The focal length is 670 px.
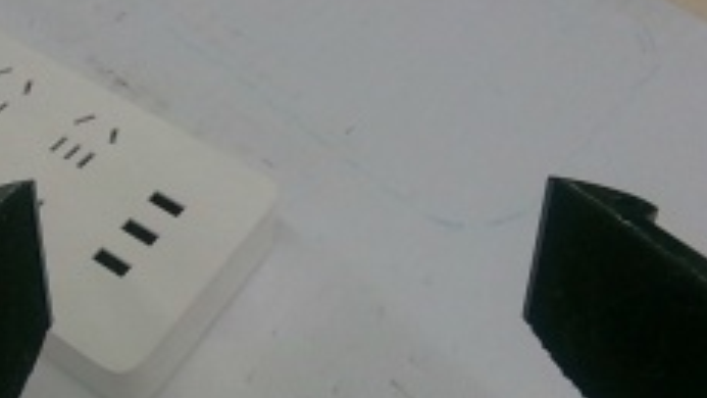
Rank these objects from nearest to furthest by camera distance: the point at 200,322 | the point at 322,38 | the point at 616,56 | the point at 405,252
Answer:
1. the point at 200,322
2. the point at 405,252
3. the point at 322,38
4. the point at 616,56

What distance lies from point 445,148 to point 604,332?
0.637 ft

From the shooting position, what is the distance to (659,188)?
29.8 centimetres

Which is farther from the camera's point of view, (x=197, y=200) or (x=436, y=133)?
(x=436, y=133)

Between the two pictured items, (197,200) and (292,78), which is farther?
(292,78)

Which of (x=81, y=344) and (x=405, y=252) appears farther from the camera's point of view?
(x=405, y=252)

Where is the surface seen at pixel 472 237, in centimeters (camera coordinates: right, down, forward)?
(4.4, 1.5, 26.6)

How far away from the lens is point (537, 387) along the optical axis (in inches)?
9.15

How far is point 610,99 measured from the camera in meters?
0.327

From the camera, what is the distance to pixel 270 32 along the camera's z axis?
1.044ft

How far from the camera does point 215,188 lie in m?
0.222

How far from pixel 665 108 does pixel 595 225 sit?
9.83 inches

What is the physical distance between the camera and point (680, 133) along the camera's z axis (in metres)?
0.321

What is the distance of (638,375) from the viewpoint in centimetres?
9.5

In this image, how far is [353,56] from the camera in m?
0.317

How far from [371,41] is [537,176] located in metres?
0.099

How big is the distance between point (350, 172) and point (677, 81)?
16.8 cm

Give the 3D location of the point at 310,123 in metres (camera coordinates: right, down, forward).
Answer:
(-0.019, -0.031, 0.287)

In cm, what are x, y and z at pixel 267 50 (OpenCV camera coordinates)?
(-4.0, -6.8, 31.0)

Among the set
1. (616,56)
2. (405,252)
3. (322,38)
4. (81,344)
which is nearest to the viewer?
(81,344)

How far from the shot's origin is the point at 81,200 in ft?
0.686

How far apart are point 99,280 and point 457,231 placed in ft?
0.453

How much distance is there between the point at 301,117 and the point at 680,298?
0.215 m
